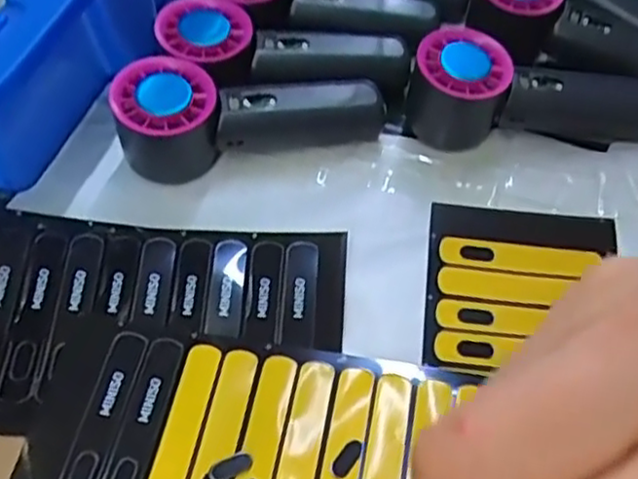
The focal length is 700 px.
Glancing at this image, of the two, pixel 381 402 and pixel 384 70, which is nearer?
pixel 381 402

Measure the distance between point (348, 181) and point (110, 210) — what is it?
145mm

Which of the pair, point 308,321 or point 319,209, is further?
point 319,209

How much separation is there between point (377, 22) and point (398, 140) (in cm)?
9.7

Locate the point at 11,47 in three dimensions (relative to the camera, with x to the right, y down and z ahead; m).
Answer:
(-0.149, -0.094, 0.348)

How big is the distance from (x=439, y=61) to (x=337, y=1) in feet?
0.349

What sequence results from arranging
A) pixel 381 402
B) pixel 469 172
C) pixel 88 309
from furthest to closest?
pixel 469 172 → pixel 88 309 → pixel 381 402

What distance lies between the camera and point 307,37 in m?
0.437

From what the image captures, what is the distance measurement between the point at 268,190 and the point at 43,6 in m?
0.153

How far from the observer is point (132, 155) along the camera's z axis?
0.417m

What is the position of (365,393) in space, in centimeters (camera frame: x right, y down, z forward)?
(2.3, 7.6, 34.3)

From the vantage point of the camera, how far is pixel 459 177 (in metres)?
0.418

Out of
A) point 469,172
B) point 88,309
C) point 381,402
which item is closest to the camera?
point 381,402

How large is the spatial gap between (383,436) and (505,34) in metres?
0.281

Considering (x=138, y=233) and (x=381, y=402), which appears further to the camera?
(x=138, y=233)

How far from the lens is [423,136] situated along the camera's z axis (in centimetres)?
43.2

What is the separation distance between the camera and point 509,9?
43.3cm

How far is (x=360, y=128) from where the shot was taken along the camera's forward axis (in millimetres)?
424

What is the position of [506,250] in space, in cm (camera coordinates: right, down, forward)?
(10.6, 0.6, 38.5)

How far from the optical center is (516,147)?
1.388 ft

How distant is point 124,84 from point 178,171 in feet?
0.190

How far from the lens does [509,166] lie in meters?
0.417

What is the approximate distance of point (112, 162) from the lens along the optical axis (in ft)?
1.396
